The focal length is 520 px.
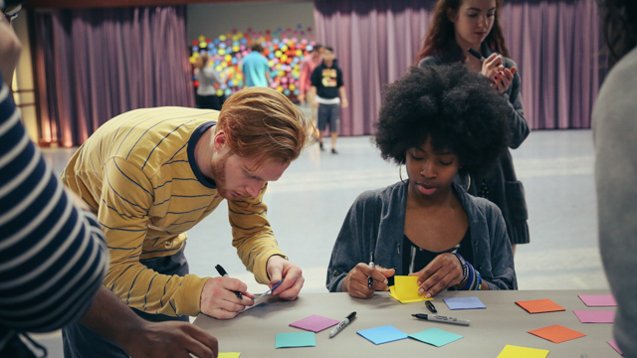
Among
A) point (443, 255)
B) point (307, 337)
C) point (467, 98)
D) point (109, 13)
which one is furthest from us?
point (109, 13)

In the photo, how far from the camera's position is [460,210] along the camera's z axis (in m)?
1.72

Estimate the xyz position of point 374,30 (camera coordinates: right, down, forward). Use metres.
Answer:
(1.11, -2.93, 10.25)

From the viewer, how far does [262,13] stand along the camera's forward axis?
1087 centimetres

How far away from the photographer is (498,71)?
6.45 ft

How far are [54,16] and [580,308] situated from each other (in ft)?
36.9

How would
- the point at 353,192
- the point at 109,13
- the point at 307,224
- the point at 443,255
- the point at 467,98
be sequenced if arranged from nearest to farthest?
the point at 443,255
the point at 467,98
the point at 307,224
the point at 353,192
the point at 109,13

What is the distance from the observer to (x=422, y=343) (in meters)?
1.09

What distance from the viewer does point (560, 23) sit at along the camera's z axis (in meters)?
10.0

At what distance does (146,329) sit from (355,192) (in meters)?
4.46

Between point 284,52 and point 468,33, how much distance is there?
9.13 m

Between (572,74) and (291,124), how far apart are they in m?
10.4

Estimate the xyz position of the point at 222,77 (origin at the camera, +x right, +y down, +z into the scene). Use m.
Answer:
(-2.04, -2.17, 11.07)

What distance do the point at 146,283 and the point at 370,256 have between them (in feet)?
2.38

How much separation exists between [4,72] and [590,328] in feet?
3.92

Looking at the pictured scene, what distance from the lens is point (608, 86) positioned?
0.55 meters

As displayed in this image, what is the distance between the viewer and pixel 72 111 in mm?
10648

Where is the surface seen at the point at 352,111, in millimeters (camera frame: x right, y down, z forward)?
(688, -1347, 10453)

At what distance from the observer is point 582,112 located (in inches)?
406

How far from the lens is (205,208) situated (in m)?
1.56

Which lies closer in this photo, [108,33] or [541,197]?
[541,197]

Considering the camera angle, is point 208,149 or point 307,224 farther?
point 307,224
